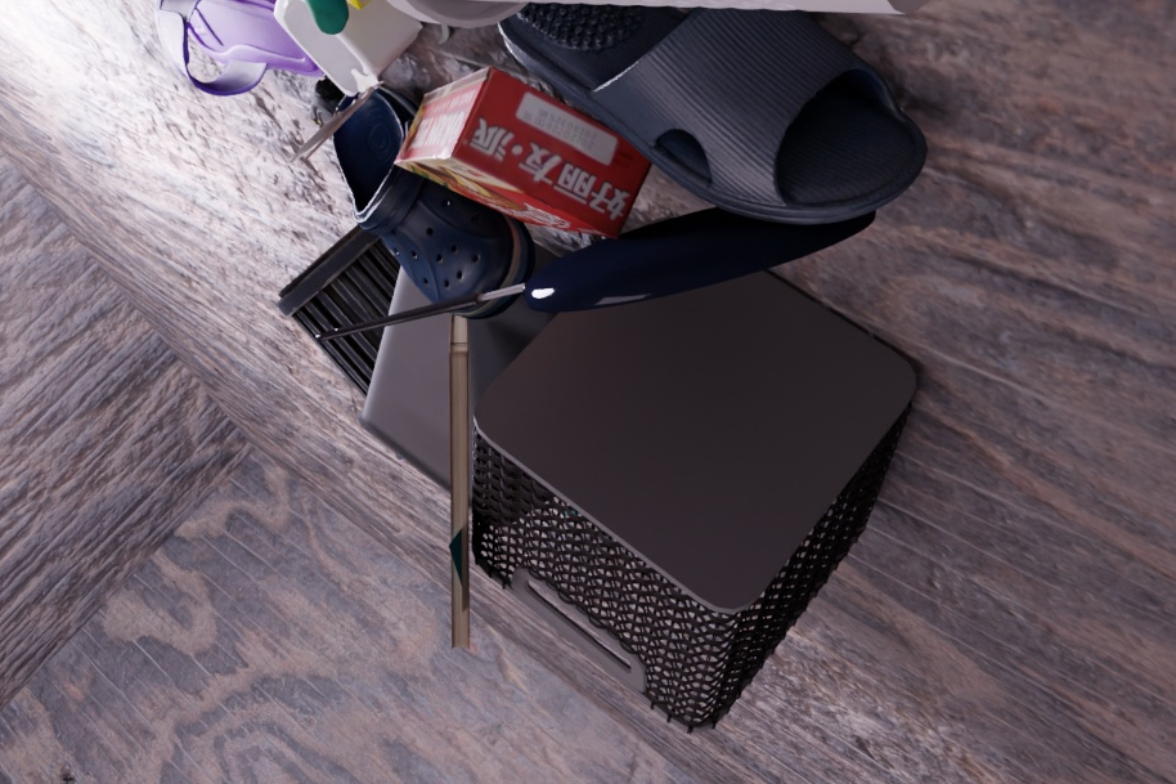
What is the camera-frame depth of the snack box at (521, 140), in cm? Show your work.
Opposite edges: (419, 108), (634, 204)
Physical size across the line of sight ≈ 15.5 cm
Size in pixels = √((634 - 419)² + (204 - 108)²) = 235 px
Focal length ≈ 1180 px
Distance from the camera = focal length · physical size / size in pixels = 1180 · 15.5 / 235 = 77.8 cm
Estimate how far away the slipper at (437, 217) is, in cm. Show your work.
Opposite edges: (361, 105), (523, 282)
Physical size across the line of sight ≈ 19.4 cm
Size in pixels = √((523 - 361)² + (282 - 105)²) = 240 px
Distance from the camera = focal length · physical size / size in pixels = 1180 · 19.4 / 240 = 95.4 cm
